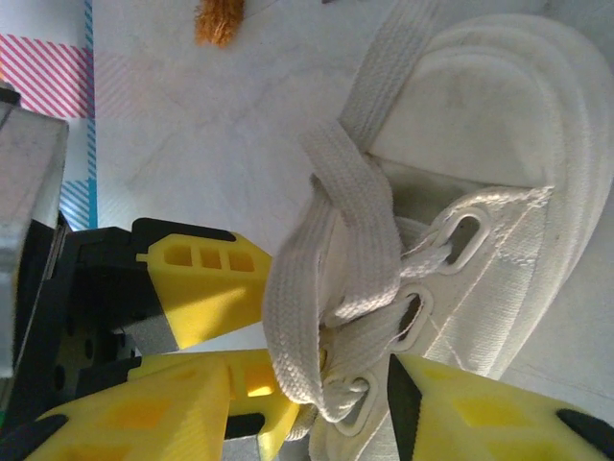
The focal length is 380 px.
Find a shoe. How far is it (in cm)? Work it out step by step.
Location: (463, 165)
Opposite edges: (304, 403), (557, 23)
Apparent size = sqrt((557 - 304)^2 + (403 - 23)^2) = 457 px
True size: about 13.7 cm
Distance from the camera = focal length * true size / apparent size = 380 * 13.7 / 457 = 11.4 cm
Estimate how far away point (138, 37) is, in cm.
35.0
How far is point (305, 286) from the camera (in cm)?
10.9
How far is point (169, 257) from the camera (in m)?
0.137
